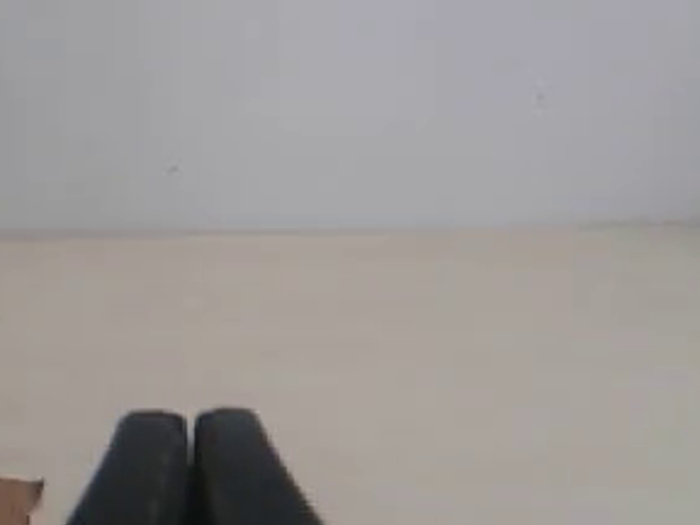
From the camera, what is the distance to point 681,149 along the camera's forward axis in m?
0.70

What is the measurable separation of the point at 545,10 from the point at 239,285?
0.22 m

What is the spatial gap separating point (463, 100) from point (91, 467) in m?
0.31

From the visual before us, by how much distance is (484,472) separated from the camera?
1.664 ft

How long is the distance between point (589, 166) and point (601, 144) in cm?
1.4

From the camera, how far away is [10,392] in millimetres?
557

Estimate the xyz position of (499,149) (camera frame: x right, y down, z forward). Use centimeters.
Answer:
(8.4, -6.5, 69.9)

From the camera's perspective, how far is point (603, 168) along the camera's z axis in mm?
706

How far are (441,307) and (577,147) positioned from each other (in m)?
0.14

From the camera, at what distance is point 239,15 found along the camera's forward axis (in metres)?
0.66

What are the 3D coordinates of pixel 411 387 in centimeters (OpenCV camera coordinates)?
(2.7, 5.7, 56.3)

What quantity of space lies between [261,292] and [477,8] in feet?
0.64

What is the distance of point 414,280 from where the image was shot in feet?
2.17

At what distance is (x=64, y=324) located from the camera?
617mm

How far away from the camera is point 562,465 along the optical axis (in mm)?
513

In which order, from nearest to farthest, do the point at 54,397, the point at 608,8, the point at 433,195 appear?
the point at 54,397 → the point at 608,8 → the point at 433,195

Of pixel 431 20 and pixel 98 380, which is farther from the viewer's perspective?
pixel 431 20

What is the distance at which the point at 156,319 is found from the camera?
0.62 metres

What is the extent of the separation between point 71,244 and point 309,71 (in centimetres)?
17.7

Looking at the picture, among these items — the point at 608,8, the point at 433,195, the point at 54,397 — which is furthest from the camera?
the point at 433,195

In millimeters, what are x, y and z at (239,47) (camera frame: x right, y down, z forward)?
(-61, -121, 666)

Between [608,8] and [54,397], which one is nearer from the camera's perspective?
[54,397]

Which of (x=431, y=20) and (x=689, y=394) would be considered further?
(x=431, y=20)
